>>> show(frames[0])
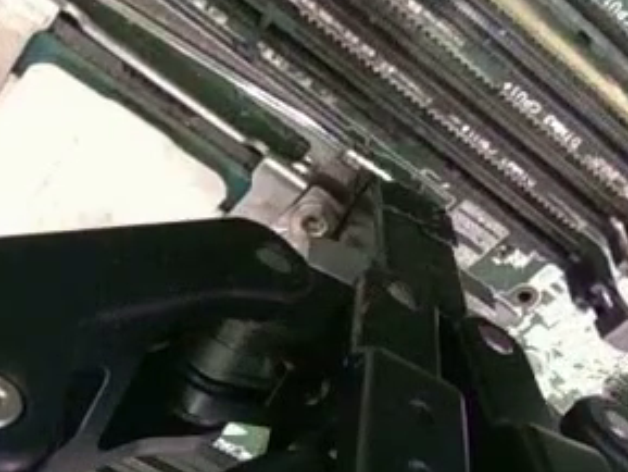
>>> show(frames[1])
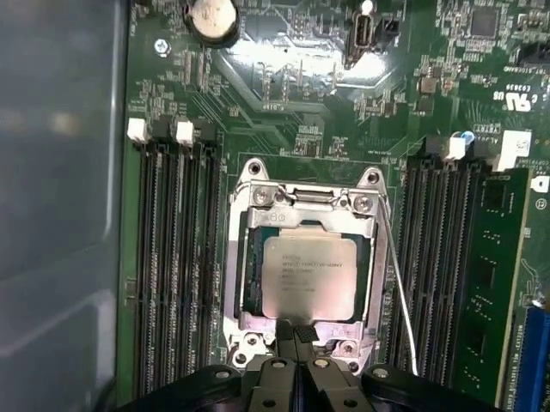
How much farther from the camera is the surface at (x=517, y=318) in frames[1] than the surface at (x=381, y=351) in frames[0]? 67 millimeters
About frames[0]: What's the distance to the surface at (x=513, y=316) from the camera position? Around 172 millimeters
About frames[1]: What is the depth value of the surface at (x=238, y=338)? Around 168 millimeters
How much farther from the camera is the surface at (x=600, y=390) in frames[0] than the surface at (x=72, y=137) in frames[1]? 55 millimeters
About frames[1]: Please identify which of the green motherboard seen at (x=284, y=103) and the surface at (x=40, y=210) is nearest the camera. The surface at (x=40, y=210)
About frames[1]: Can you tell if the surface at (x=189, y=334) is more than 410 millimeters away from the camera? No
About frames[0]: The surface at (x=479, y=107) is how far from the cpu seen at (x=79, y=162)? Around 69 millimeters
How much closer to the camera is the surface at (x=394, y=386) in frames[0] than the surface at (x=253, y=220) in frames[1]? 63 millimeters
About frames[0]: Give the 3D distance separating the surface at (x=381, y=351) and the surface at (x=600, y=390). Around 99 millimeters
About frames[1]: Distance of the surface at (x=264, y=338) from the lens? Around 164 millimeters
